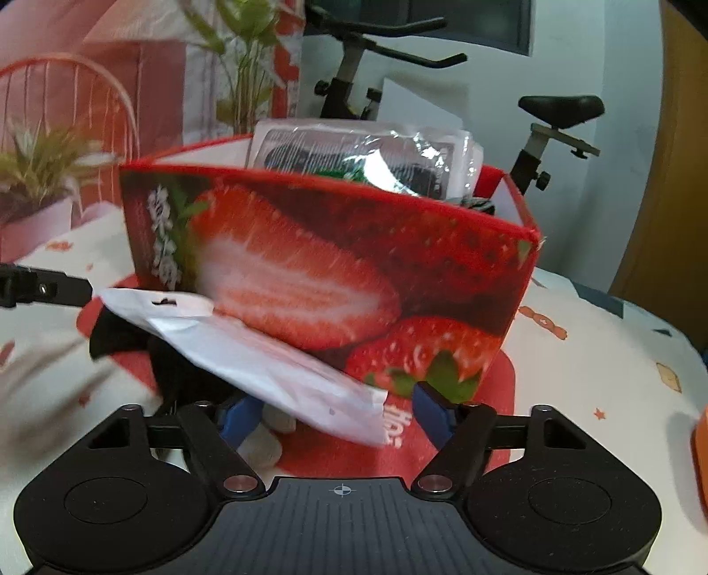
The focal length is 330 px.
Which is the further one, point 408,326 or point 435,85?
point 435,85

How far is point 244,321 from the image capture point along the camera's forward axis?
26.1 cm

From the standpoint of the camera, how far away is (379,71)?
1.093 metres

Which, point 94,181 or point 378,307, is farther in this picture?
point 94,181

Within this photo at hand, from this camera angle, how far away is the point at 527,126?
3.238 ft

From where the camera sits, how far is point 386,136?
35.1 centimetres

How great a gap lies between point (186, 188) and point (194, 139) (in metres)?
0.578

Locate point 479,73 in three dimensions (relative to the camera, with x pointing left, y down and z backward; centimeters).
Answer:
(-54.2, -90.9, -95.6)

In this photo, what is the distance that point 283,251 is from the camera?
0.687 ft

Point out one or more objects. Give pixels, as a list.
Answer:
- white plastic packet [275, 358]

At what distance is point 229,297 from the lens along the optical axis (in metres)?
0.254

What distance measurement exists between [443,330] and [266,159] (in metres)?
0.332

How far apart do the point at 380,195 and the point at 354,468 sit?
160 millimetres

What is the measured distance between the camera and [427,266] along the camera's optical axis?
176 millimetres

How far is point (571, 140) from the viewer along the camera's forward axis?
70.2 centimetres

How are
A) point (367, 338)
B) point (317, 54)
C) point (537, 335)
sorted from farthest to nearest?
point (317, 54), point (537, 335), point (367, 338)

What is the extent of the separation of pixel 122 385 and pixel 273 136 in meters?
0.355

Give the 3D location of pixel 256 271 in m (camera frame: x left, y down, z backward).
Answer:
(0.058, -0.026, -0.228)
